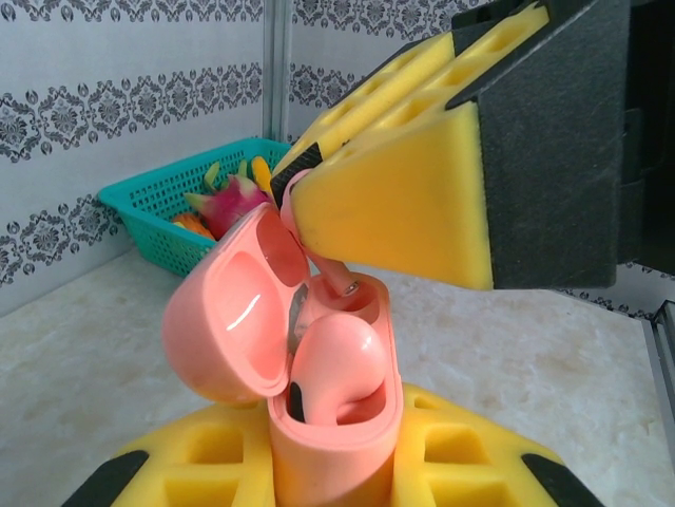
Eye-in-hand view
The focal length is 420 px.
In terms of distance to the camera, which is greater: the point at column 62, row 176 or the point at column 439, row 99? the point at column 62, row 176
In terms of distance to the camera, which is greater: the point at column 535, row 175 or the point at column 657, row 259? the point at column 657, row 259
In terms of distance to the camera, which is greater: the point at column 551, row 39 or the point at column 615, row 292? the point at column 615, row 292
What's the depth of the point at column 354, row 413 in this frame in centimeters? about 6.5 cm
